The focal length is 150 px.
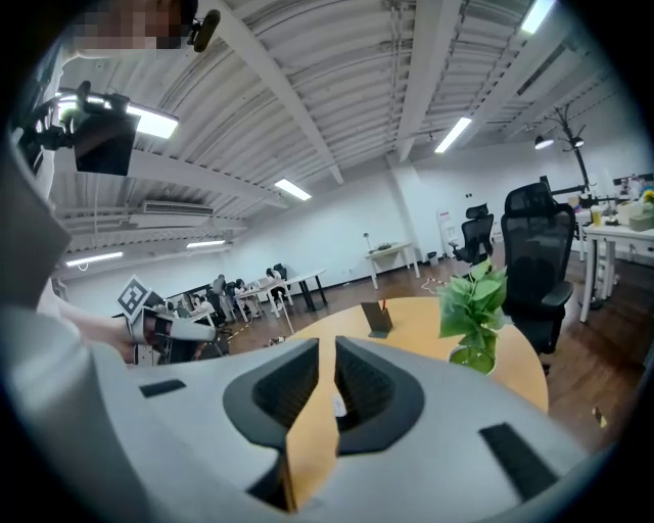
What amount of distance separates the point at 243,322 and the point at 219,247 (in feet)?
9.338

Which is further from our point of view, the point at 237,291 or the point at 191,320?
the point at 237,291

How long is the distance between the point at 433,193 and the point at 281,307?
5187 mm

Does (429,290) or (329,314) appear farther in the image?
(329,314)

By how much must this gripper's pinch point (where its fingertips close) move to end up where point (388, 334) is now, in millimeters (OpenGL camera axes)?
(268, -255, -464)

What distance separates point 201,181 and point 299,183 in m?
2.502

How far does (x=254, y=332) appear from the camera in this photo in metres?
3.001

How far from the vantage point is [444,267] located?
2837mm

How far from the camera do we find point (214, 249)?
468.1cm

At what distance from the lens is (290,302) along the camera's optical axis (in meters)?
4.173

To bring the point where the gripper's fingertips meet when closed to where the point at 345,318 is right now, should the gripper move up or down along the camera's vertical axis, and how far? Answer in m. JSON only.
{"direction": "down", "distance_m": 0.287}

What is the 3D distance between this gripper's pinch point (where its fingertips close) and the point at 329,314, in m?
2.868

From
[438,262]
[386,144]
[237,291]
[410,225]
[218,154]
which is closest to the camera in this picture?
[218,154]

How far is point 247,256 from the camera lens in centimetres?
514.9

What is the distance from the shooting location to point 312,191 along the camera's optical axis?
4.155 metres

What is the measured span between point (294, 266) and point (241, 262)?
222.1cm

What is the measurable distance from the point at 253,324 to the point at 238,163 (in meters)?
3.567

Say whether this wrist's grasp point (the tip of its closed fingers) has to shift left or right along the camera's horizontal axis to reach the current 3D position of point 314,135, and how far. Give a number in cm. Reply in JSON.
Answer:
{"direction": "left", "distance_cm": 15.4}

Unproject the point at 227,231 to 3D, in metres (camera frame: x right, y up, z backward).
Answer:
(-3.764, 1.100, -5.275)

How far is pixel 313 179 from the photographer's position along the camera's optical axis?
3840mm

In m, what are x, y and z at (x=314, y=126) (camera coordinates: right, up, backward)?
(-0.149, 1.782, -1.661)

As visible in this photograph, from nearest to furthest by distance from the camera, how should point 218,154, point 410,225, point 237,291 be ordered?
point 218,154 → point 410,225 → point 237,291

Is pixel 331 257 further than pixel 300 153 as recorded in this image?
Yes

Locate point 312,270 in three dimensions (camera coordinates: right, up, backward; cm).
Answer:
(-39.6, -30.5, -455.0)

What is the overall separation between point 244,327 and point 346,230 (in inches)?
145.04

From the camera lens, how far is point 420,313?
62.4cm

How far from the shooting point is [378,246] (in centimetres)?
374.7
